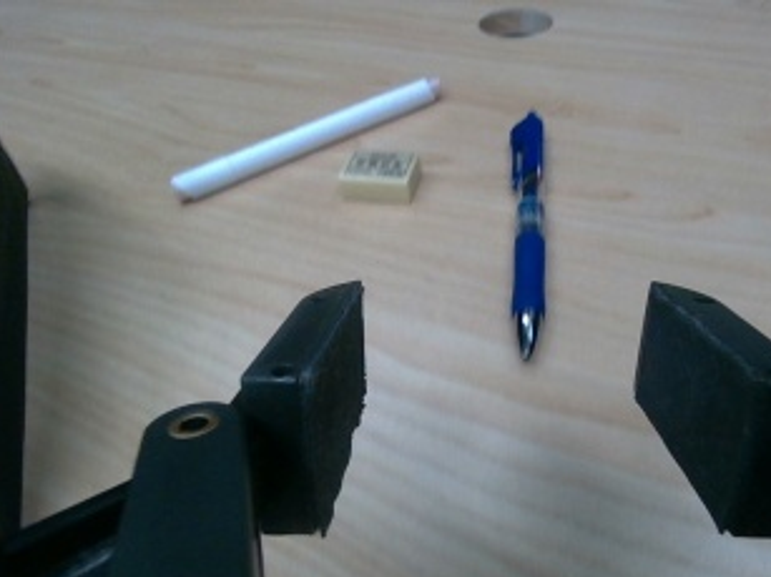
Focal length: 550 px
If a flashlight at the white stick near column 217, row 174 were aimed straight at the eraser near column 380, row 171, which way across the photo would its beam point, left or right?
right
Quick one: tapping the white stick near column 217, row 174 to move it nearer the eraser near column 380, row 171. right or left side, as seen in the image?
left
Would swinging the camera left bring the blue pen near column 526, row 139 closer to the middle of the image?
no
